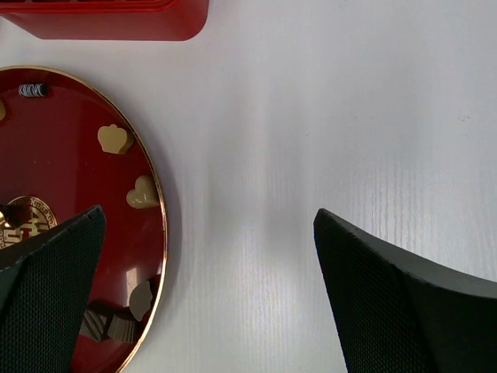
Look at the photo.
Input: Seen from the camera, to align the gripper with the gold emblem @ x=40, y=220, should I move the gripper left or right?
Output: left
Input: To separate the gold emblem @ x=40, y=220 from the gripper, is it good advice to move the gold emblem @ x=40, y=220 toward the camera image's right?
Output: no
